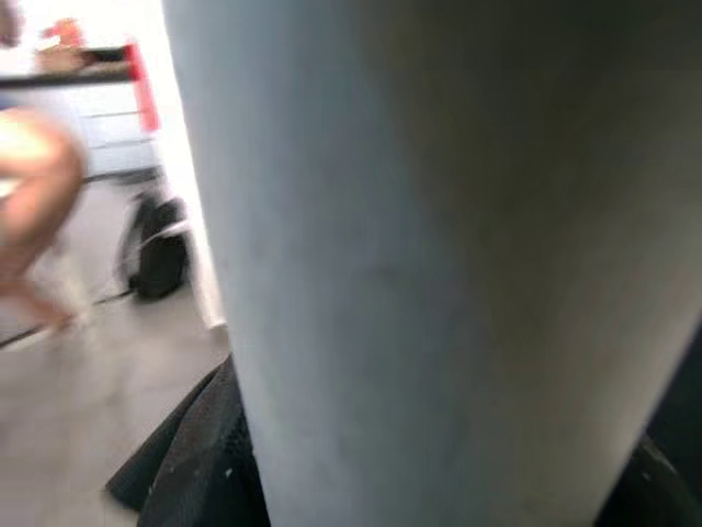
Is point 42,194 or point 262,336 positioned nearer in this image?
point 262,336

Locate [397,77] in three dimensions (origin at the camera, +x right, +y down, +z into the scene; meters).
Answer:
(0.005, -0.020, 0.048)

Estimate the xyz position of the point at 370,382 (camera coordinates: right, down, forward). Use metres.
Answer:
(0.002, 0.016, 0.058)

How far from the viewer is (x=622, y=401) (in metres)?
0.06

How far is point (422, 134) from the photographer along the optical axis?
4.9cm

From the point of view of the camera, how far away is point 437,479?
0.06m

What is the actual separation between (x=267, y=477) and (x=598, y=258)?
5.6 cm

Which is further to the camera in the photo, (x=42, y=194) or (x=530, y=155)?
(x=42, y=194)

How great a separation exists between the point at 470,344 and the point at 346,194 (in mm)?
24

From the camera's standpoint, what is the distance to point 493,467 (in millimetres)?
61

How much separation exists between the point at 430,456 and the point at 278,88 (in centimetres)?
5.1

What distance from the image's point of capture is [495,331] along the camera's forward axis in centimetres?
5.4

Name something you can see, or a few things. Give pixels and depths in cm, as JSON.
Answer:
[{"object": "blurred person", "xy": [33, 188], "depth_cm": 91.3}]

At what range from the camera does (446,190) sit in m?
0.05

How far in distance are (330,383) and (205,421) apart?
0.82 inches

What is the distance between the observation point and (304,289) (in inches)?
2.22

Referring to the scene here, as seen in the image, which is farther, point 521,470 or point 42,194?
point 42,194

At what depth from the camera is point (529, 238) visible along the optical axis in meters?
0.05
